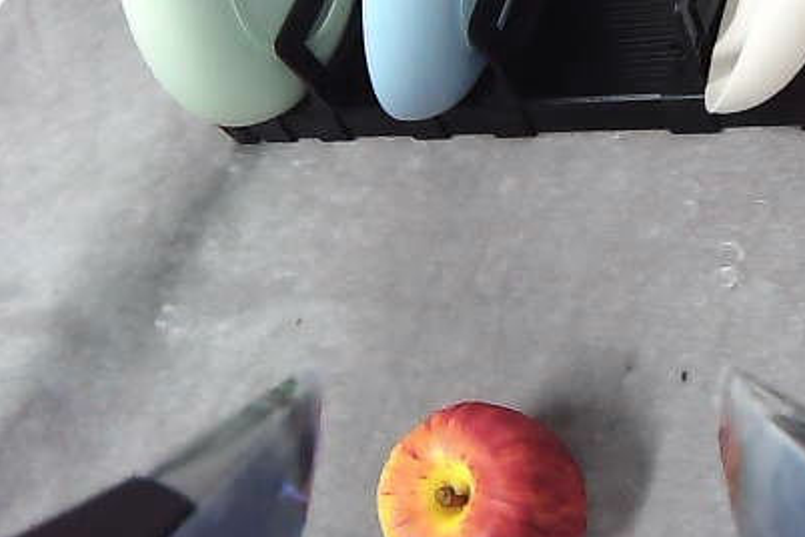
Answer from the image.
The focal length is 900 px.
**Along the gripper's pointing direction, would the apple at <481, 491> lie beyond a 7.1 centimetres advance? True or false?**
True

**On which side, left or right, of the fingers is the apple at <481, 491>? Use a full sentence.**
To reach the apple at <481, 491>, the hand has to go left.

